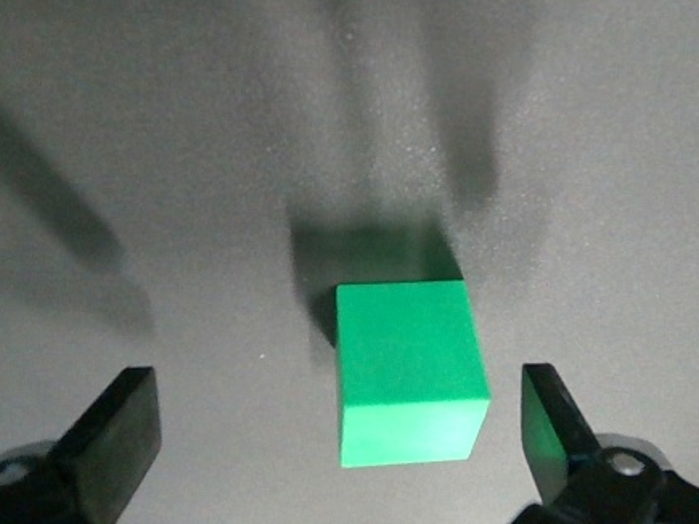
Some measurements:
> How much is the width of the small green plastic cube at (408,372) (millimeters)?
35 millimeters.
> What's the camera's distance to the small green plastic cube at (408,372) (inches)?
5.9 inches.
